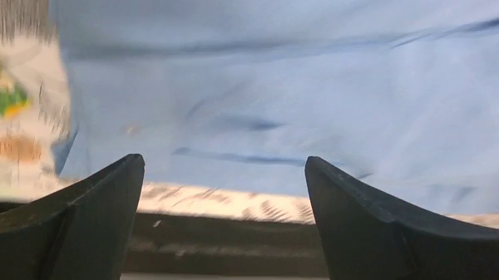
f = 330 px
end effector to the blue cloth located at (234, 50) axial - 71 millimeters
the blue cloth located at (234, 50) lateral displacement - Right: 5 millimeters
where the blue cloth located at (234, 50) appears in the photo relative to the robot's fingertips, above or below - Above
